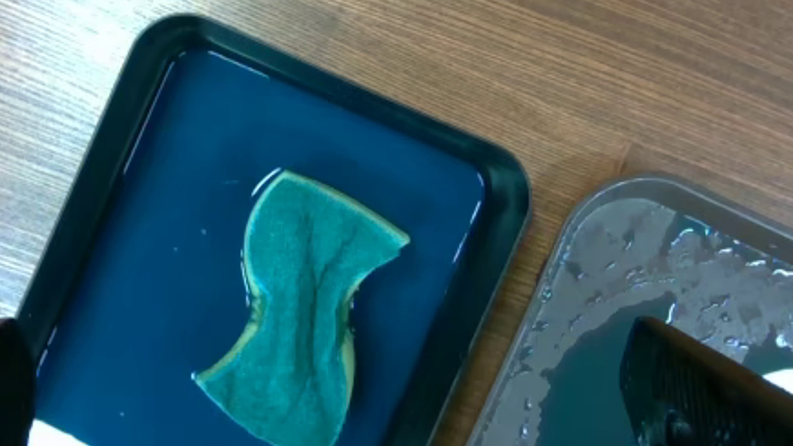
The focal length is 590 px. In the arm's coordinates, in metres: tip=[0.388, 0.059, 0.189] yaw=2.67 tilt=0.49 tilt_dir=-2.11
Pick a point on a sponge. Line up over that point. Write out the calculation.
Sponge: pixel (321, 241)
Where the gripper would land: (312, 229)
Gap right in the image ≈ 0.004 m
Gap up in the image ≈ -0.005 m
Image right, in the arm's axes = (cos(yaw), sin(yaw)) = (cos(2.67), sin(2.67)) = (-0.891, 0.454)
Image up, in the arm's axes = (-sin(yaw), cos(yaw)) = (-0.454, -0.891)
Move = gap right × image right + gap up × image up = 0.004 × (-0.891, 0.454) + (-0.005) × (-0.454, -0.891) = (-0.001, 0.006) m
New position = tip + move = (0.388, 0.059) + (-0.001, 0.006) = (0.387, 0.065) m
Length of the move = √((-0.001)² + 0.006²) = 0.006 m
Lined up before the move (within 0.02 m)? 0.006 < 0.02, so yes
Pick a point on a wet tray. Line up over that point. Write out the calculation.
Wet tray: pixel (666, 255)
Where the gripper would land: (312, 229)
Gap right in the image ≈ 0.181 m
Gap up in the image ≈ -0.016 m
Image right, in the arm's axes = (cos(yaw), sin(yaw)) = (cos(2.67), sin(2.67)) = (-0.891, 0.454)
Image up, in the arm's axes = (-sin(yaw), cos(yaw)) = (-0.454, -0.891)
Move = gap right × image right + gap up × image up = 0.181 × (-0.891, 0.454) + (-0.016) × (-0.454, -0.891) = (-0.154, 0.096) m
New position = tip + move = (0.388, 0.059) + (-0.154, 0.096) = (0.234, 0.155) m
Length of the move = √((-0.154)² + 0.096²) = 0.181 m
Lined up before the move (within 0.02 m)? 0.181 ≥ 0.02, so no
